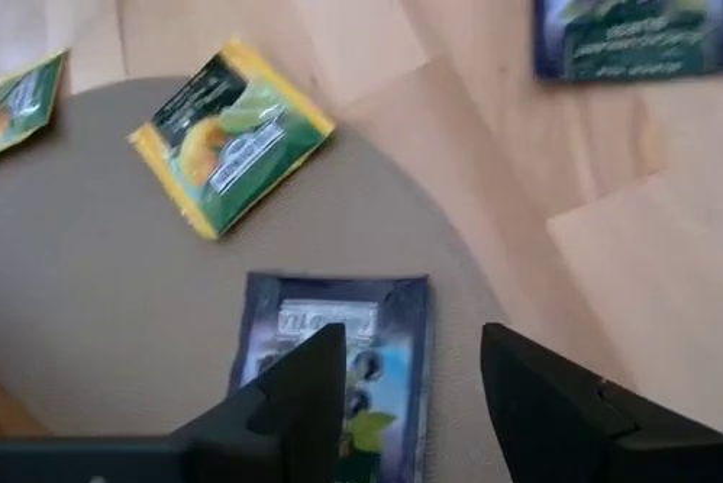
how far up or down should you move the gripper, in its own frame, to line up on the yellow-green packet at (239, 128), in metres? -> 0.043 metres up.
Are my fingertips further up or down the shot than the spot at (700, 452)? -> Up.
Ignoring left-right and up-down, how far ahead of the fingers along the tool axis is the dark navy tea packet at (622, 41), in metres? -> 0.075 metres.
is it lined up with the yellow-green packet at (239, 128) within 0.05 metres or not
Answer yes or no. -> No.
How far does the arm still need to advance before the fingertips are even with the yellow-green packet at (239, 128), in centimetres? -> 9.5 centimetres.
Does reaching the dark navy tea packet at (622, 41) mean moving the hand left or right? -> Right.
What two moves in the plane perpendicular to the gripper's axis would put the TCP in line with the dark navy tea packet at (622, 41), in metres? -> 0.072 metres right, 0.072 metres up.
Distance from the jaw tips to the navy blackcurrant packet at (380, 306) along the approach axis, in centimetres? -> 3.5 centimetres.
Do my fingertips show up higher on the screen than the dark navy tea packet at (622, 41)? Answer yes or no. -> No.
